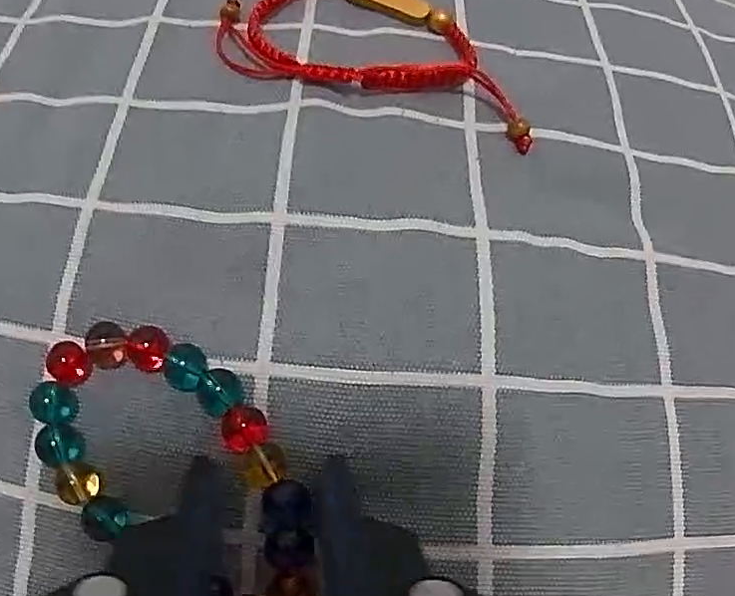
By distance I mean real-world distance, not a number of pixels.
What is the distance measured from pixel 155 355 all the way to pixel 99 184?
51 millimetres

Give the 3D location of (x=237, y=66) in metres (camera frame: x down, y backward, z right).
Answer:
(-0.067, -0.166, -0.036)

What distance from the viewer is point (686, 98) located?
185mm

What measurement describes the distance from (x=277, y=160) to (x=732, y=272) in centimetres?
13.1

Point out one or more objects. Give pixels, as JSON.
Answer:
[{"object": "multicoloured glass-bead bracelet", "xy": [160, 446]}]

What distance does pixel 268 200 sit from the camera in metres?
0.15

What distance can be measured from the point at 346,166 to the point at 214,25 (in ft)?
0.23

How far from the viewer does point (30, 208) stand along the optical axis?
140 mm

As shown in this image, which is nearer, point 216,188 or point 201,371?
point 201,371

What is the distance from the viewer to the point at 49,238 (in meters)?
0.14

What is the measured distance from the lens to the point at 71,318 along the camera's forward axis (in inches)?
5.09

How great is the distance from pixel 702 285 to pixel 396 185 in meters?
0.09

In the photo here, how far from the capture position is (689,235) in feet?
0.52

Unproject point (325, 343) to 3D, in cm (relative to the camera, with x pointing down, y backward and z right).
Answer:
(1.0, -13.3, -0.9)

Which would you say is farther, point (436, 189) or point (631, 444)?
point (436, 189)

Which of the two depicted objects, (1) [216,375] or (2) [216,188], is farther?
(2) [216,188]

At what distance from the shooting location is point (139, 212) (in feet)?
0.47

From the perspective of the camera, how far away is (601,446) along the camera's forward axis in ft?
0.43
